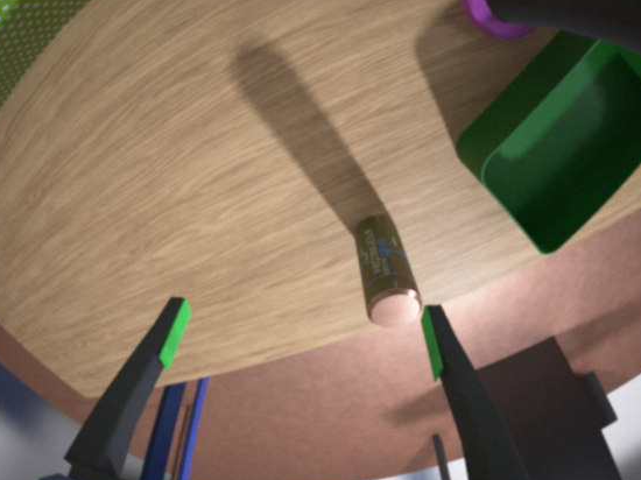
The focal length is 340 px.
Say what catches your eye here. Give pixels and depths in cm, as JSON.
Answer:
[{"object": "bin", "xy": [566, 135], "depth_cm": 33.1}, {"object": "can", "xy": [386, 274], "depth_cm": 30.9}]

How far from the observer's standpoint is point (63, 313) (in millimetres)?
511

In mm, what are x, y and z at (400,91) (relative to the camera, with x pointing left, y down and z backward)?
(-81, -150, -315)

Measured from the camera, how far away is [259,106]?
0.323 m

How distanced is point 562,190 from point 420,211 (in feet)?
0.689

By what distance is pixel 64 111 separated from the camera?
307mm

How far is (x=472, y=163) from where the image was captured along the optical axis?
0.310 meters

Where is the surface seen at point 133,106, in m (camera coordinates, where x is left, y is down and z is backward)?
(0.206, -0.145, -0.314)

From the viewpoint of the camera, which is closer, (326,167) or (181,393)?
(326,167)

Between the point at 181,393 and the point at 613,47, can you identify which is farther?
the point at 181,393

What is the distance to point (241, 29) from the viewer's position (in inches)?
10.89

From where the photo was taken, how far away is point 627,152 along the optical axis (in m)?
0.299

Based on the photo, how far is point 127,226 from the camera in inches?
15.85

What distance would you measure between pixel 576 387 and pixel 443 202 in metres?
2.215

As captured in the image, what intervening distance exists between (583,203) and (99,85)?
0.595 meters

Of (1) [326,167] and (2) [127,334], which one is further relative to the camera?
(2) [127,334]

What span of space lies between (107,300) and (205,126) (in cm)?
35.4

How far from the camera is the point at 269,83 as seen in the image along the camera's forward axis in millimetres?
309
